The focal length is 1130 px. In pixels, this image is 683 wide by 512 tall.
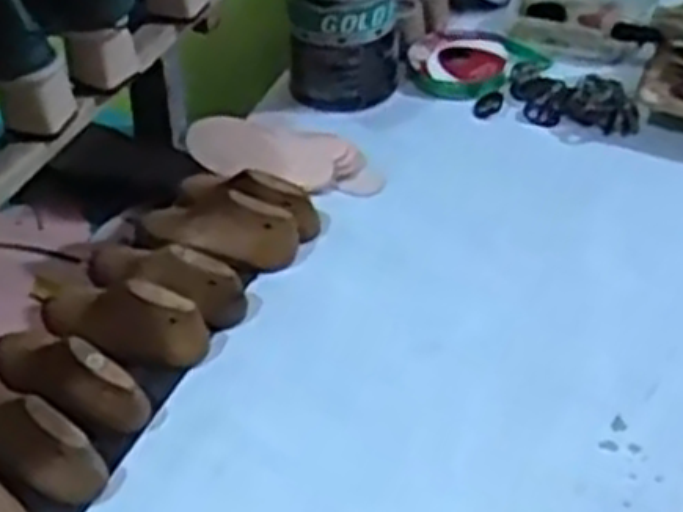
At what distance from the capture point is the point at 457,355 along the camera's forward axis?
0.877 metres

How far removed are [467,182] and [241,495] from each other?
0.389m

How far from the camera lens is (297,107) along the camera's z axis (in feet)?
3.548

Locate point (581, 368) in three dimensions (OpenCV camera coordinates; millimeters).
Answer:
(180, 84, 862)

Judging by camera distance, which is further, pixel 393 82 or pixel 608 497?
pixel 393 82

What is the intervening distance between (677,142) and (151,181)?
0.513 metres

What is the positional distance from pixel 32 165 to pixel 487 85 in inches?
17.80

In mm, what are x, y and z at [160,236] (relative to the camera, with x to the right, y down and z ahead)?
(-149, -16, 930)

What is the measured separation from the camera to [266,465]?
78.3 centimetres

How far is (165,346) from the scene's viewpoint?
33.17 inches

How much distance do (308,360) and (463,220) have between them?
215 millimetres

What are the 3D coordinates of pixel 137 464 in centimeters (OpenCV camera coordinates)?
(-14.0, 14.2, 78.6)

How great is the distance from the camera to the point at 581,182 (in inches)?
39.77

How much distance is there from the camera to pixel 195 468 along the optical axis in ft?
2.538

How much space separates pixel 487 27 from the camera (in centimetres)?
116.0

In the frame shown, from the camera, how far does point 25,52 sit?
33.76 inches

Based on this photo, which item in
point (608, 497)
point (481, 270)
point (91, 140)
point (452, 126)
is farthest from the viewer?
point (91, 140)

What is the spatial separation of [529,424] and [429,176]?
0.290 metres

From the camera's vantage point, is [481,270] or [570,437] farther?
[481,270]

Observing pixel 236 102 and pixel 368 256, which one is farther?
pixel 236 102

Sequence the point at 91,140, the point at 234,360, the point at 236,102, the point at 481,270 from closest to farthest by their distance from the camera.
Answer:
the point at 234,360 → the point at 481,270 → the point at 91,140 → the point at 236,102

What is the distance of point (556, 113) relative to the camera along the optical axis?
1.066m

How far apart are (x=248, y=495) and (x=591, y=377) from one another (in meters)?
0.271
